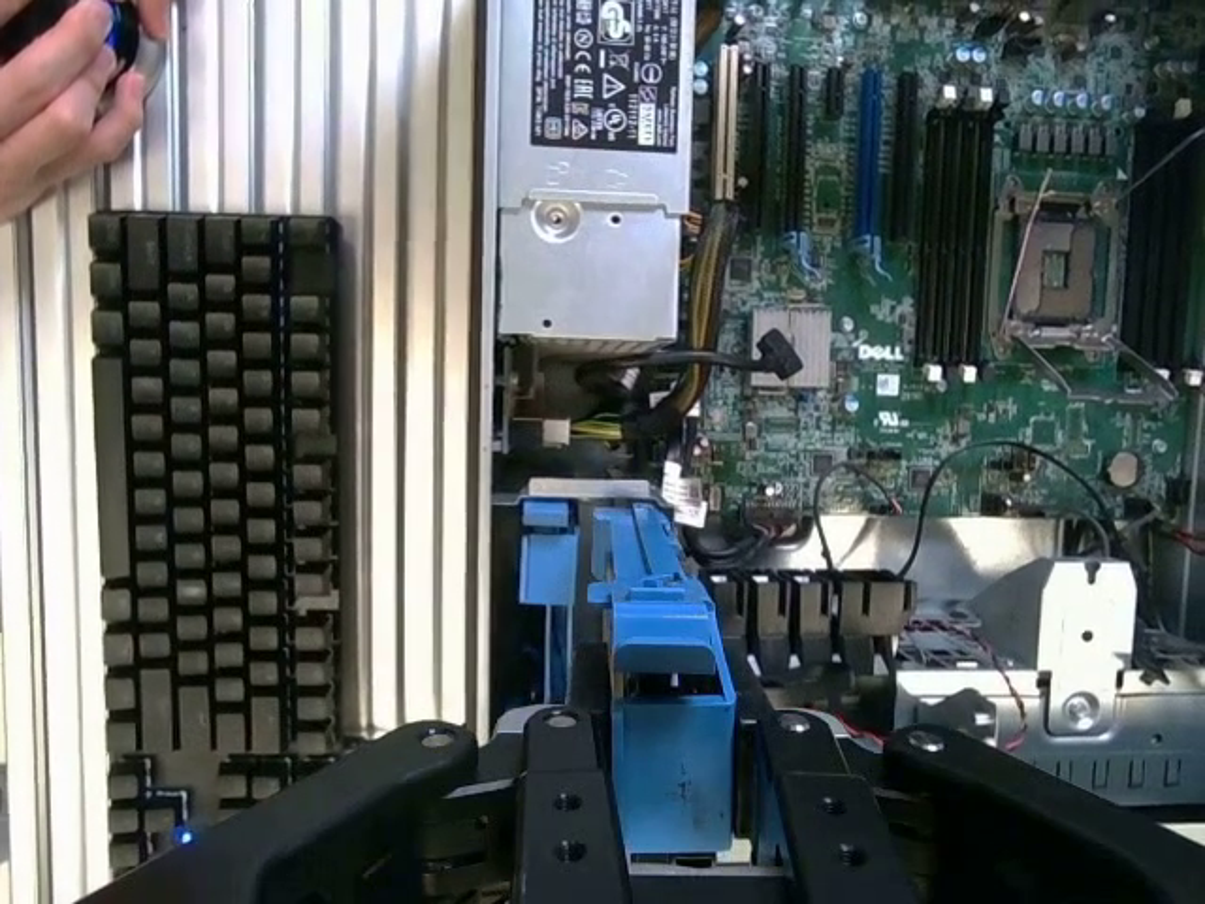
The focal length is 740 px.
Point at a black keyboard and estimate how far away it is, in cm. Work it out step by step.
Location: (215, 306)
Edges: (103, 543), (338, 541)
Size in the image = sqrt((338 - 103)^2 + (543 - 541)^2) = 235 px
Physical size ≈ 11.9 cm
Distance = focal length * physical size / size in the image = 740 * 11.9 / 235 = 37.5 cm
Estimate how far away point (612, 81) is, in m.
0.252
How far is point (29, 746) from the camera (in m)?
0.423
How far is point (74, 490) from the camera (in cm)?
41.1
